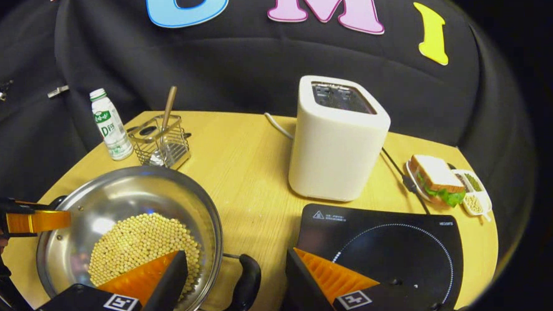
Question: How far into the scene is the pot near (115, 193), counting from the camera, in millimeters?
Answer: 225 mm

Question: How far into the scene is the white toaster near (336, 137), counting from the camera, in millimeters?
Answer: 245 mm

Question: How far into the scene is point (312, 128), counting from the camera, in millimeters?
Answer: 250 mm

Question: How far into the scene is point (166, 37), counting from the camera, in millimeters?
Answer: 468 mm

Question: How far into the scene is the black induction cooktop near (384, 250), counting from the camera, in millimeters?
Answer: 193 mm

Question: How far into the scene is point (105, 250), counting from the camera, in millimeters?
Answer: 168 mm

